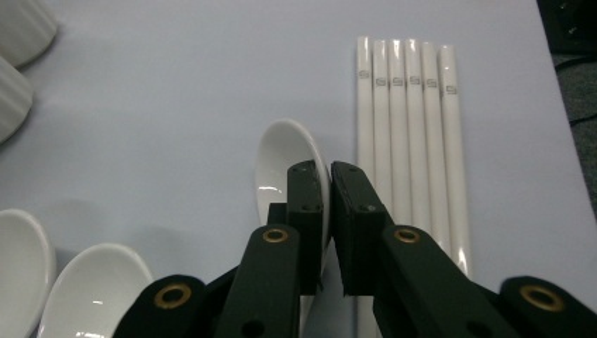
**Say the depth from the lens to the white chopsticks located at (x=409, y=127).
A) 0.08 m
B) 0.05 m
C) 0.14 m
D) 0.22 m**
C

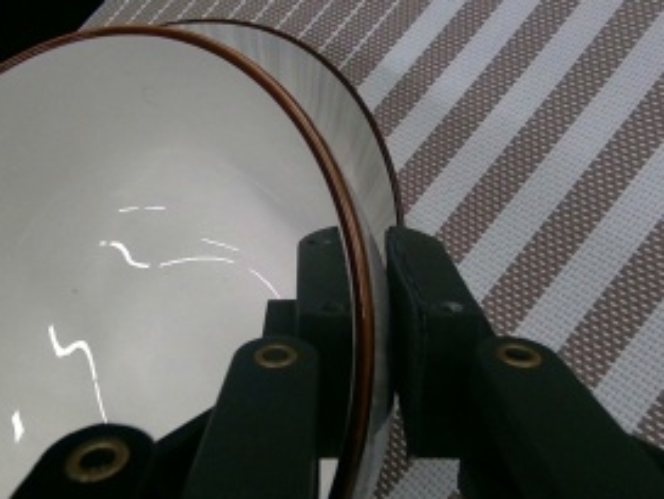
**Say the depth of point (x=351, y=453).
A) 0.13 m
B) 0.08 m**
B

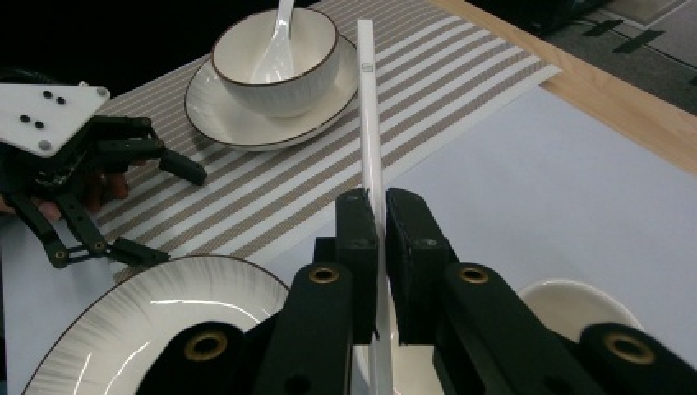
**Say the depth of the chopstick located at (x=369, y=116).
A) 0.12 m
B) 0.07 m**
A

